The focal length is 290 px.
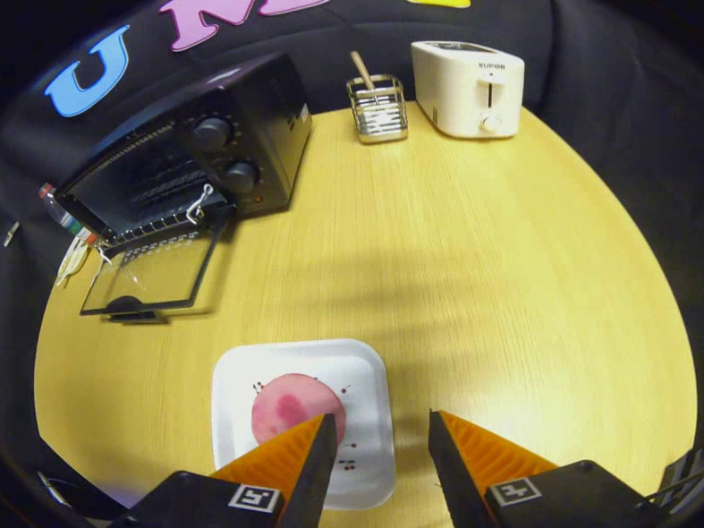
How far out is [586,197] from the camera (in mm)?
268

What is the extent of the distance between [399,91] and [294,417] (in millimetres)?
448

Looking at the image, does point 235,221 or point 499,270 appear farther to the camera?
point 235,221

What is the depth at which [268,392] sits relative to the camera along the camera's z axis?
20.9 cm

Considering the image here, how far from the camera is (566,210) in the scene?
0.859 feet

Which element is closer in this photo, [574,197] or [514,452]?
[514,452]

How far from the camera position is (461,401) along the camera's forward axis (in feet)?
0.595

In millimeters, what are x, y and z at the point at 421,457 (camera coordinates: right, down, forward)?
(48, 163, 161)

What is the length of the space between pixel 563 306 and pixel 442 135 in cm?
33.0

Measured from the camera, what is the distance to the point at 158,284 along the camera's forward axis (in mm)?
320

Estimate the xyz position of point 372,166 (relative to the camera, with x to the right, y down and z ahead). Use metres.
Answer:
(0.024, -0.148, 0.361)

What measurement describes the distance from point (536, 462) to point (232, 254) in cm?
33.9

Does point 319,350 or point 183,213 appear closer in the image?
point 319,350

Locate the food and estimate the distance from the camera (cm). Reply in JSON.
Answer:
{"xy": [288, 406], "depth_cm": 19.5}

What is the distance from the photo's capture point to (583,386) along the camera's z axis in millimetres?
157

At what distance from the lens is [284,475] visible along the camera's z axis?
0.255 feet

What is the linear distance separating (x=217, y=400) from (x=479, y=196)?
0.357 metres

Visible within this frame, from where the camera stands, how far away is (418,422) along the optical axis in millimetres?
179
